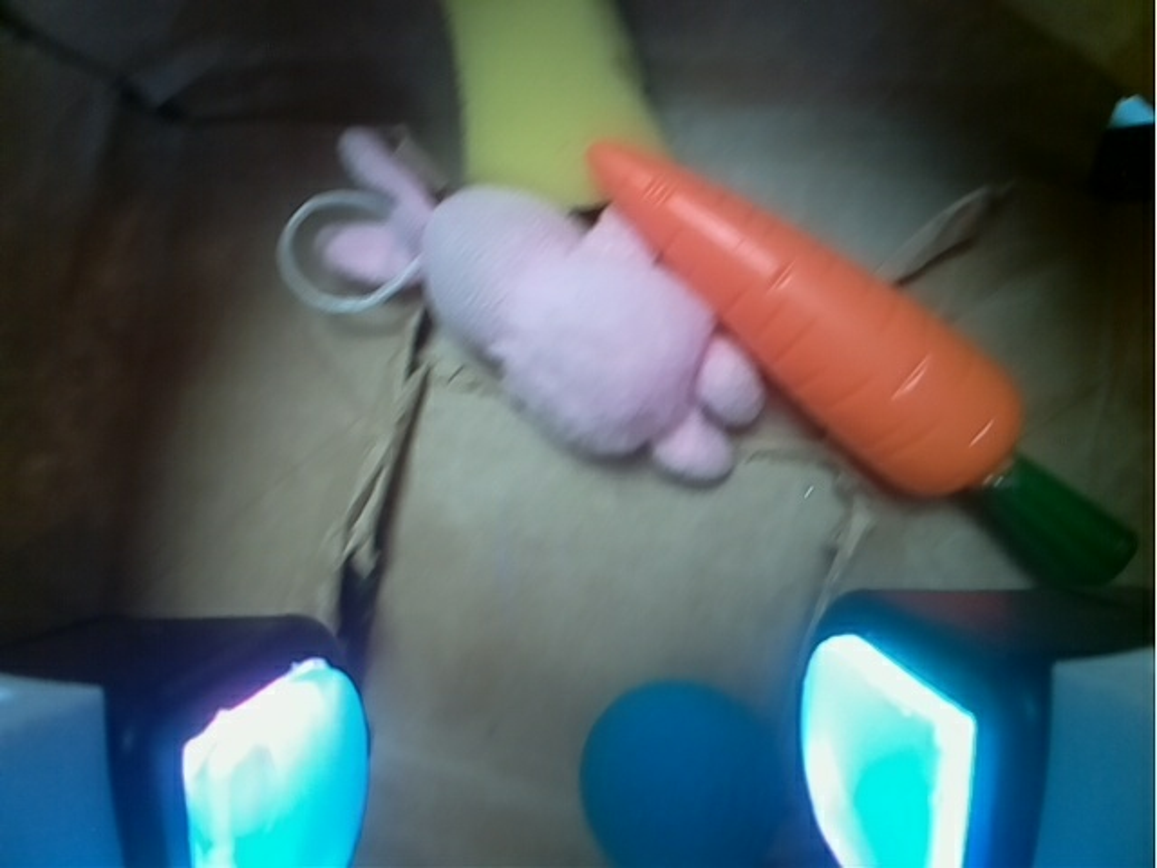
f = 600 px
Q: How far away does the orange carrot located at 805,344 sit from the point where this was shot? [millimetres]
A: About 107 mm.
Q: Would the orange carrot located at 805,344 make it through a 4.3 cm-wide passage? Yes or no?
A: Yes.
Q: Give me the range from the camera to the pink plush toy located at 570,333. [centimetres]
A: About 11.2 cm.
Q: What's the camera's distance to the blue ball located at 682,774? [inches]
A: About 4.4 in.
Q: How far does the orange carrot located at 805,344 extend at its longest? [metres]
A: About 0.095 m.
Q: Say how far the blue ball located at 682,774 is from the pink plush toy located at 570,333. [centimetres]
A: About 8.6 cm.
